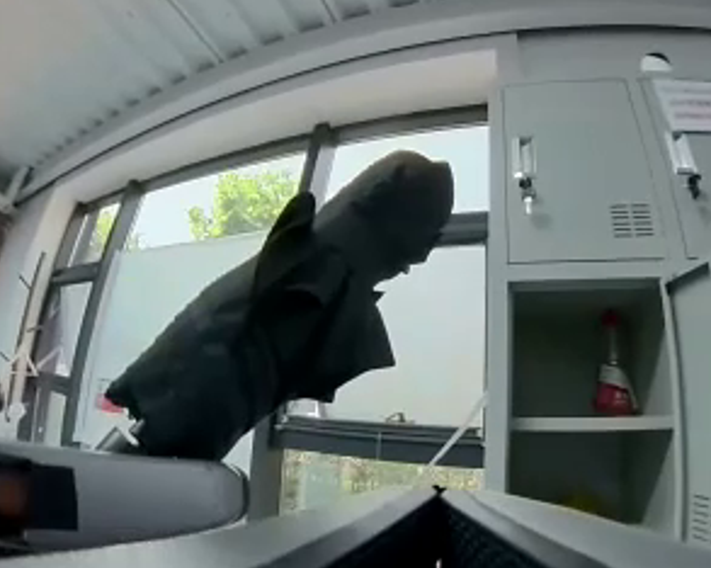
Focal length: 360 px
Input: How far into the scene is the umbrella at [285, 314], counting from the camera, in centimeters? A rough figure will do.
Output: 17 centimeters
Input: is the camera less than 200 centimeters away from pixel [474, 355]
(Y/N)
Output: Y
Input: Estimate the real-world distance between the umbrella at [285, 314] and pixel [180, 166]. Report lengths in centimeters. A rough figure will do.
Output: 273 centimeters
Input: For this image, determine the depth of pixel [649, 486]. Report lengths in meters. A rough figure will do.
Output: 0.47 meters
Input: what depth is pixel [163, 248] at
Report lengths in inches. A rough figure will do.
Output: 92 inches
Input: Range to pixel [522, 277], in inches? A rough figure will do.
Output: 20 inches
